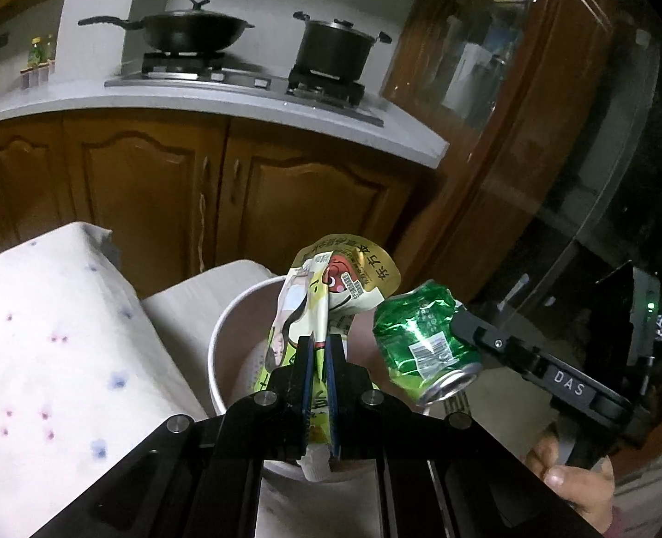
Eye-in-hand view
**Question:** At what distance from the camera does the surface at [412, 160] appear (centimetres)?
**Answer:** ~57.9 cm

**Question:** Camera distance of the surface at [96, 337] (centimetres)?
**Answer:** ~18.0 cm

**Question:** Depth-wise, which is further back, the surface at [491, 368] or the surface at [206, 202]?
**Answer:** the surface at [491, 368]

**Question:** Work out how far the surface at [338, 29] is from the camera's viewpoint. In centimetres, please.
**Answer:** ~55.3 cm

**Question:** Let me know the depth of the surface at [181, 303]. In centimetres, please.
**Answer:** ~47.9 cm

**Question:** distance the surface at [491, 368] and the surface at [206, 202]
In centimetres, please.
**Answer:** ~146.5 cm

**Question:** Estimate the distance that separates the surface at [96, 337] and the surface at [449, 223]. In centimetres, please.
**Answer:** ~65.5 cm

